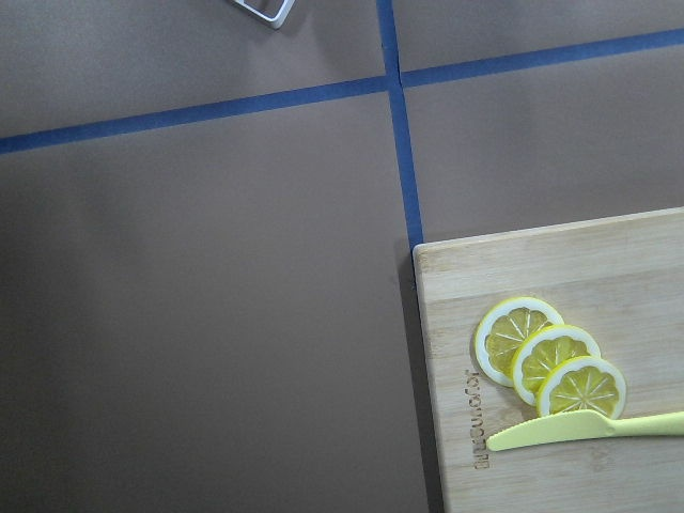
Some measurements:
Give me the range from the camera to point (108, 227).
32.9 centimetres
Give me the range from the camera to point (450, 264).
31.5 centimetres
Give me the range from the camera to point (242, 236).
32.9 centimetres
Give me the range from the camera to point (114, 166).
32.5 centimetres
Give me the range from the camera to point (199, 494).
34.7 centimetres
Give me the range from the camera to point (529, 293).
31.5 centimetres
